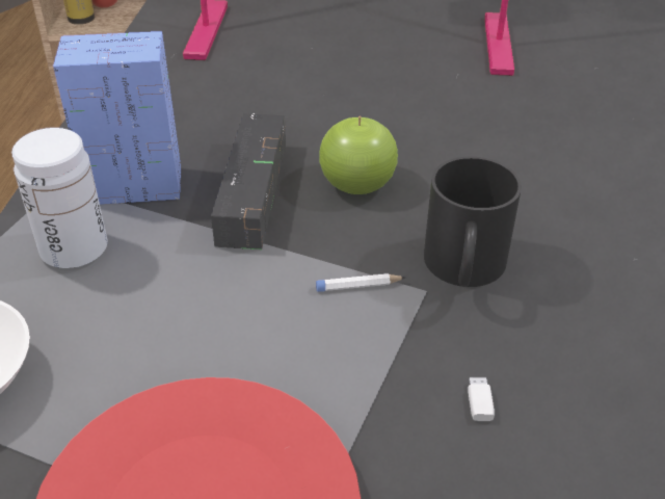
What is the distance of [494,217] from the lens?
73.8cm

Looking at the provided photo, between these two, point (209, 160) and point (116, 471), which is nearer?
point (116, 471)

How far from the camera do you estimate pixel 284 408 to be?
666mm

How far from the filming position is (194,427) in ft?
2.16

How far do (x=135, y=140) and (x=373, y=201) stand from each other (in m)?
0.25

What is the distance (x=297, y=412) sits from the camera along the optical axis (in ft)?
2.17

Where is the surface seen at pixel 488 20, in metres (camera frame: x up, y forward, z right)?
(0.323, 1.180, 0.221)

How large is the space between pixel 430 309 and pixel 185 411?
0.24 meters

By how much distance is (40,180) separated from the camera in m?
0.73

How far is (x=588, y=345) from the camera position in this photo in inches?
29.02

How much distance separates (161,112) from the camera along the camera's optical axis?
2.673 feet

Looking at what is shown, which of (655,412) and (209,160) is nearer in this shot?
(655,412)

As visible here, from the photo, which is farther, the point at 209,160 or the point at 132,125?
the point at 209,160

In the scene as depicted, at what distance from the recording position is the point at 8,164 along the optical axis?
235.9 cm

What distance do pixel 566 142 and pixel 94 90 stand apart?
0.53 m

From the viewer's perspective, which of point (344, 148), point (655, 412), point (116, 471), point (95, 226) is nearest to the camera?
point (116, 471)

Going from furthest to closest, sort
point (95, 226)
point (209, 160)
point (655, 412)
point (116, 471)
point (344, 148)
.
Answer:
1. point (209, 160)
2. point (344, 148)
3. point (95, 226)
4. point (655, 412)
5. point (116, 471)

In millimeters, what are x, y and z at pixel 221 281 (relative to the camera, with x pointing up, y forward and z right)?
(-30, 793, -105)

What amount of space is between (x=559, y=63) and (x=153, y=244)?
0.61 meters

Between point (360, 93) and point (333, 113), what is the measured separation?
0.06 m

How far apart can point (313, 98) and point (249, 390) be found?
0.48m

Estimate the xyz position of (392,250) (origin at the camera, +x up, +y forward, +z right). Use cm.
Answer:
(-0.1, 83.1, 5.9)

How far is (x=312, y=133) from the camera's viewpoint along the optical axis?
3.231 feet
